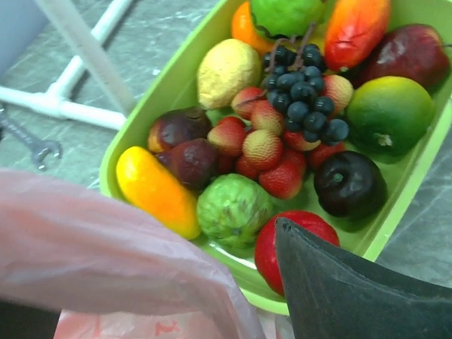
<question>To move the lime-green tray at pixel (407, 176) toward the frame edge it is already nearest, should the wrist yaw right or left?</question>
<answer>left</answer>
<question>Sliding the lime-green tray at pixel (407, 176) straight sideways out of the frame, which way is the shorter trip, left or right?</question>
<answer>right</answer>
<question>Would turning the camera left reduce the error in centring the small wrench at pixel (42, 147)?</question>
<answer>yes</answer>
